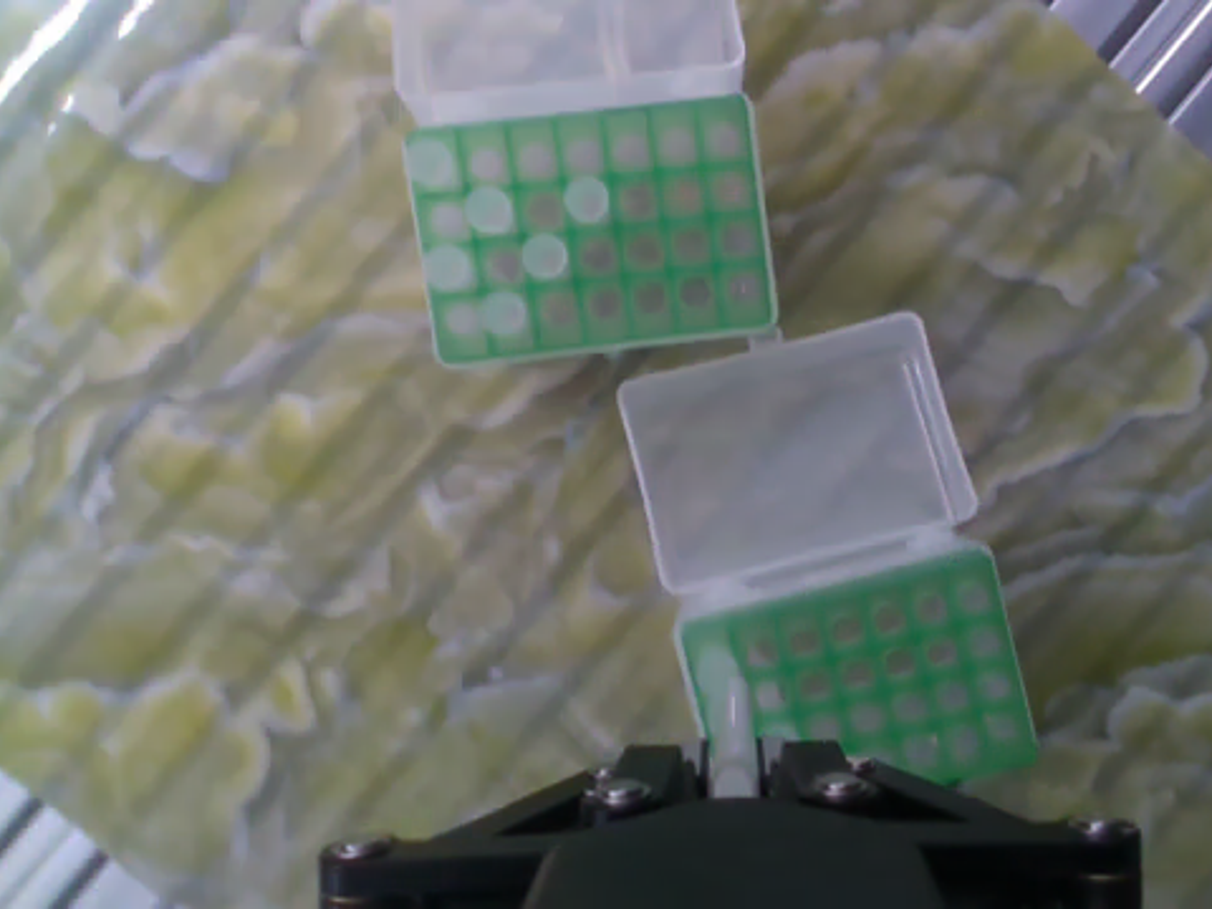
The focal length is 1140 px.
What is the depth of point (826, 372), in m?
0.55
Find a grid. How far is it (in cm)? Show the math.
Position in the image: (589, 213)
Opposite edges: (419, 249), (764, 213)
Apparent size = √((764 - 419)² + (249 - 213)²) = 347 px
Real size ≈ 12.2 cm
Depth = focal length · real size / apparent size = 1140 · 12.2 / 347 = 40.1 cm
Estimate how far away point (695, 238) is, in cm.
41.0
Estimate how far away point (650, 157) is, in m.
0.41
